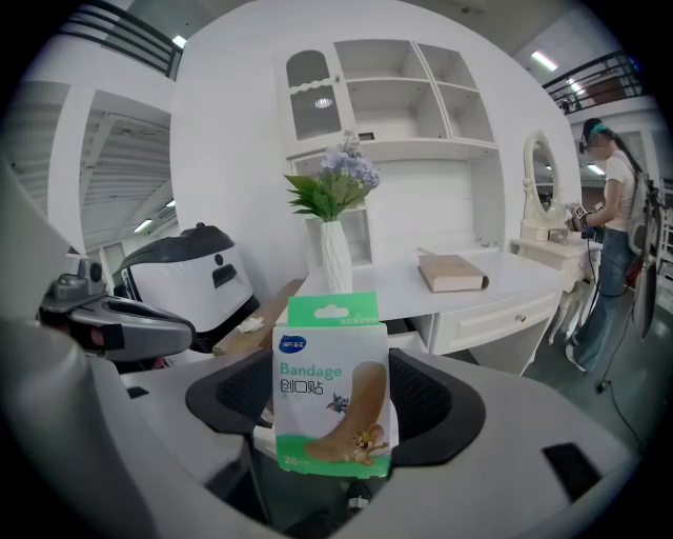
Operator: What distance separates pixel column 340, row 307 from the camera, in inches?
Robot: Its depth is about 3.8 inches.
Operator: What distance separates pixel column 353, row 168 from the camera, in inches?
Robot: Its depth is about 11.2 inches.
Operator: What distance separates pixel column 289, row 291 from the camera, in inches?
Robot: Its depth is about 30.9 inches.
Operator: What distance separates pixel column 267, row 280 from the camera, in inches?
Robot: Its depth is about 39.2 inches.
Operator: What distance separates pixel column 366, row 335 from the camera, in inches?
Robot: Its depth is about 3.2 inches.
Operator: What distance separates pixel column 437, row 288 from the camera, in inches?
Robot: Its depth is about 14.7 inches.
